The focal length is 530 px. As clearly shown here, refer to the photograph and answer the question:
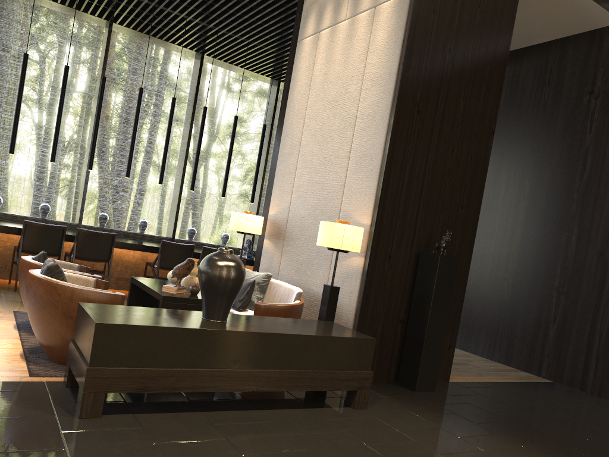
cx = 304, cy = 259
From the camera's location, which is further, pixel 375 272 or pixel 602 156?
pixel 602 156

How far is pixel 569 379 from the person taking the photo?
19.6ft

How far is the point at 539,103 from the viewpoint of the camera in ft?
22.2

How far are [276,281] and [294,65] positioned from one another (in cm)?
259

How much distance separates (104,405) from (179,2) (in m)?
5.92

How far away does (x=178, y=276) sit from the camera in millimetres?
4373

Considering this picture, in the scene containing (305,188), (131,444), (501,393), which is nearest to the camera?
(131,444)

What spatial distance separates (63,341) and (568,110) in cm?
610

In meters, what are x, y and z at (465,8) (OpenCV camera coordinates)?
(1.44, -2.25, 4.70)

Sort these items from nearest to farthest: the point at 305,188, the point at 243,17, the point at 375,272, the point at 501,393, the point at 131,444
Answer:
the point at 131,444 < the point at 375,272 < the point at 501,393 < the point at 305,188 < the point at 243,17

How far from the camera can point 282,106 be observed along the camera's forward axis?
619 cm

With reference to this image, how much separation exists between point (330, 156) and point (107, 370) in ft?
10.4

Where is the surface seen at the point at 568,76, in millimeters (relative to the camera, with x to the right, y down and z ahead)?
(3239, -2249, 6466)

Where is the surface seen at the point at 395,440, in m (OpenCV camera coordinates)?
(0.56, 1.12, 3.26)

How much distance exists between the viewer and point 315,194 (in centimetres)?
536

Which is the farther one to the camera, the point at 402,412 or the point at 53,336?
the point at 402,412

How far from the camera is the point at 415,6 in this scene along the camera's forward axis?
14.5ft

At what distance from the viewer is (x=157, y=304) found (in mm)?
5135

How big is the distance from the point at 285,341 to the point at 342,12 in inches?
144

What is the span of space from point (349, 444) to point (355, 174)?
2.57 metres

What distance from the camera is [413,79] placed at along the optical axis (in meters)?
4.49

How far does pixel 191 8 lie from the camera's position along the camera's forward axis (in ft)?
23.0

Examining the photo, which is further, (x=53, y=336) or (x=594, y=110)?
(x=594, y=110)
